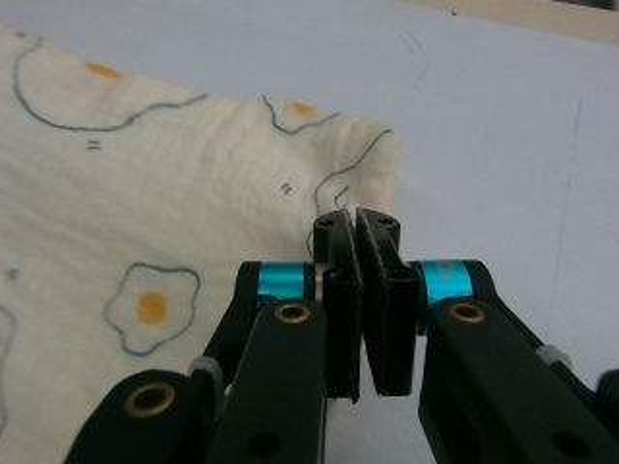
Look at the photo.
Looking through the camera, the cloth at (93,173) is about 14.8cm away.
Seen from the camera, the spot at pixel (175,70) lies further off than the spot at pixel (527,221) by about 6.0cm.
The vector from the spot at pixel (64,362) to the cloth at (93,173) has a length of 6.9cm.
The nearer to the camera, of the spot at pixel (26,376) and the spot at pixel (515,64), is the spot at pixel (26,376).
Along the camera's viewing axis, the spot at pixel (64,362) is 10.7cm out.
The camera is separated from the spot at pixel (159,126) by 16.2cm.
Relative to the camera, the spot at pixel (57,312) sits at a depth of 11.9cm.
